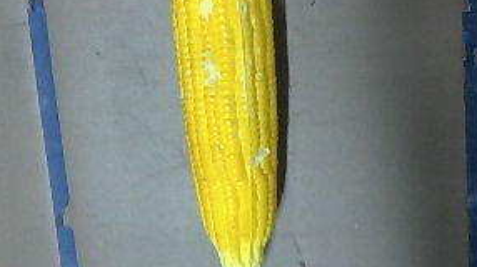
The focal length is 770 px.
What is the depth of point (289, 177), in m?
0.444
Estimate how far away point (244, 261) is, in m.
0.419
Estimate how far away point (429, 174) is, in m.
0.442
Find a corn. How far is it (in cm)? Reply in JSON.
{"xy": [224, 30], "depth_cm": 37.7}
